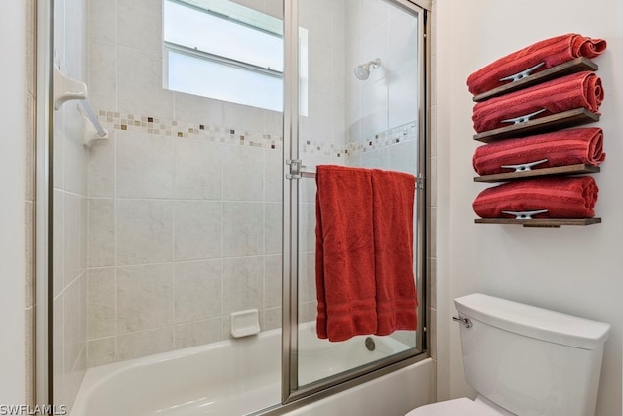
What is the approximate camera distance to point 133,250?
144cm

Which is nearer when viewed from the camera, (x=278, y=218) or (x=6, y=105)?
(x=6, y=105)

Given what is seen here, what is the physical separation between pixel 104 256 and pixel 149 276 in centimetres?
21

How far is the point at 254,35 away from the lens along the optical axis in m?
1.75

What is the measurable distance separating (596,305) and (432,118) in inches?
37.6

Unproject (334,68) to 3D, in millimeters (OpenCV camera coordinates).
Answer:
(111, -665, 1469)

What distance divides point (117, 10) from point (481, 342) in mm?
2046

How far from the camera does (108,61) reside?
1.38m

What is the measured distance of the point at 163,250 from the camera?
4.97 feet

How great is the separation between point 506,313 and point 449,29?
1.27m

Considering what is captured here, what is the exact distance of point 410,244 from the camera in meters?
1.34

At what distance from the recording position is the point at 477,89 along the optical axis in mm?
1205

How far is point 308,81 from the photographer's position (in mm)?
1298

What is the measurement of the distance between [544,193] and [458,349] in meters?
0.81

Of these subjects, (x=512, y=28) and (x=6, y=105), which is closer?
(x=6, y=105)

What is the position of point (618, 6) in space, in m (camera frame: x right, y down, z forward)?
(0.95, -0.62, 0.95)

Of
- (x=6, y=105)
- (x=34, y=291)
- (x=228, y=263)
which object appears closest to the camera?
(x=6, y=105)

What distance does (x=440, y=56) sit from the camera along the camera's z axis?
4.85 feet

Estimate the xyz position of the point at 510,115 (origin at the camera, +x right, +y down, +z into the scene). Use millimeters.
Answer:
(699, -325, 1083)

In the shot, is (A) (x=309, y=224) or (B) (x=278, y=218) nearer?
(A) (x=309, y=224)

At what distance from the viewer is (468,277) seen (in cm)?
138

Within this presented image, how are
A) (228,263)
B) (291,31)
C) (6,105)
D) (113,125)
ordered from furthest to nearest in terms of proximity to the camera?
(228,263) > (113,125) > (291,31) > (6,105)

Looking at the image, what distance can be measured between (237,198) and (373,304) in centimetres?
91
